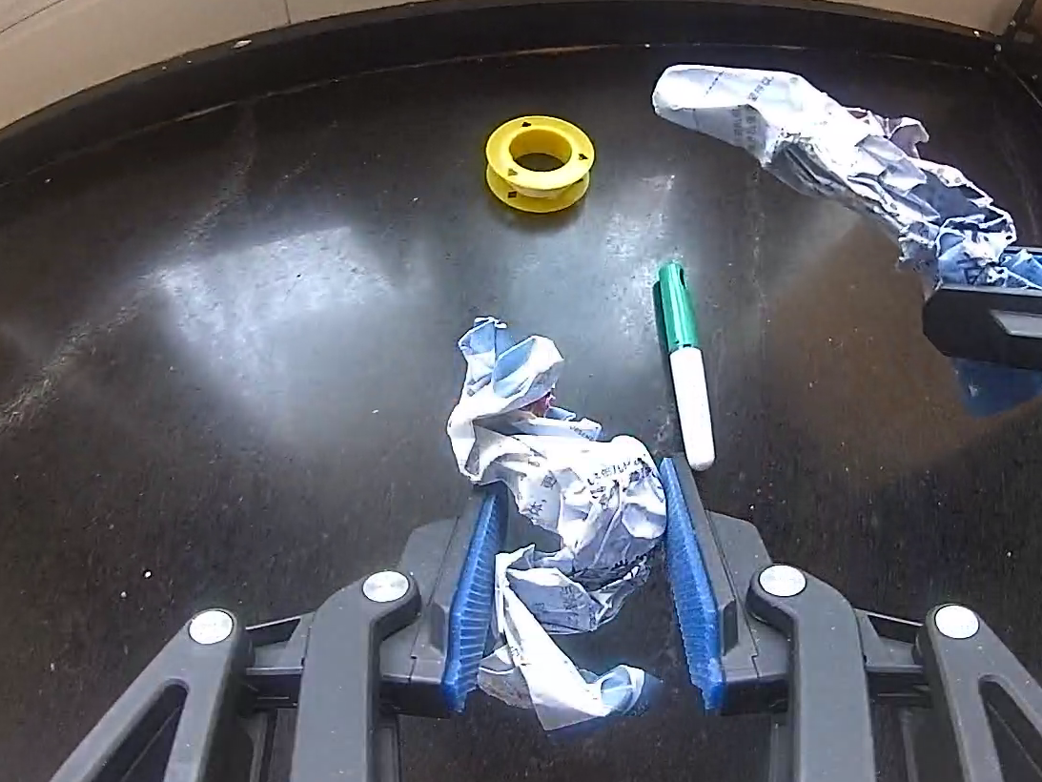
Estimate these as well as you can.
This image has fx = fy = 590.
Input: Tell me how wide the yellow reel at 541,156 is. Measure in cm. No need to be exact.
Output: 5 cm
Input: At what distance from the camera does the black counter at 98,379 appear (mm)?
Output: 220 mm
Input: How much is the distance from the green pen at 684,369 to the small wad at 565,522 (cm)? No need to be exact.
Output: 15 cm
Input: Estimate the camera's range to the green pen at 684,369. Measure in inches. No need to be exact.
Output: 10 in
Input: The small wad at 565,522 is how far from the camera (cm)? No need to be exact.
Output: 10 cm
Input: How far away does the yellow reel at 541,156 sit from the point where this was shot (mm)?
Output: 309 mm
